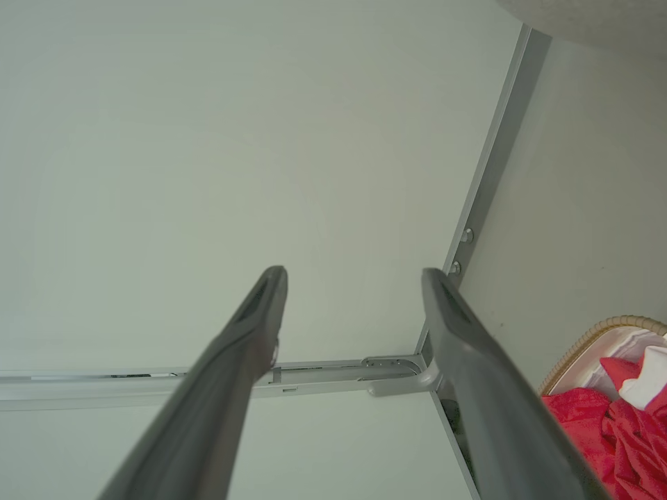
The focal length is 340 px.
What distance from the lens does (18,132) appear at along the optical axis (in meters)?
0.542

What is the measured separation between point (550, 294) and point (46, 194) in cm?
91.3

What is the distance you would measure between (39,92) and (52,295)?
0.420 m

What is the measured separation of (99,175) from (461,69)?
2.185 feet

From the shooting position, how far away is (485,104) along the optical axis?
2.048 feet

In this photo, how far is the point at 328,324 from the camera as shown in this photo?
880 mm

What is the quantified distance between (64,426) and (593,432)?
3.086ft

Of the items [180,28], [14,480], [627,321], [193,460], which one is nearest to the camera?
[193,460]

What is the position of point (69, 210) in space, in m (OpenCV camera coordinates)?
(-0.485, -0.072, 0.624)

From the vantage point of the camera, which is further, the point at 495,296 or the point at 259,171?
the point at 495,296

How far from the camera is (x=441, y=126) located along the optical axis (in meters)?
0.637

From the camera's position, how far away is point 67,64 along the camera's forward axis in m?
0.509

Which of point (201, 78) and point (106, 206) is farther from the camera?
point (106, 206)

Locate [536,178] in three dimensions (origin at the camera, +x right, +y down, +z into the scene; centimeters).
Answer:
(38.1, -13.5, 62.3)

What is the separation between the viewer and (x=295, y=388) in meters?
0.839

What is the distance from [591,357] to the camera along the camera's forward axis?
372mm

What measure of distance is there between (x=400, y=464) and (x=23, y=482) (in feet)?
2.387

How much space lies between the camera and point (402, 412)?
814mm

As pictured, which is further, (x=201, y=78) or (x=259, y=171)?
(x=259, y=171)

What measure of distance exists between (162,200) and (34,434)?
55.9cm

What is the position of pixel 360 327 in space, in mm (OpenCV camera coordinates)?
(72, 205, 900)

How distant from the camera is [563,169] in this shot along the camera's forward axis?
56.3 centimetres

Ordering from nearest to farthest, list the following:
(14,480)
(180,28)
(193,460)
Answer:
(193,460)
(180,28)
(14,480)
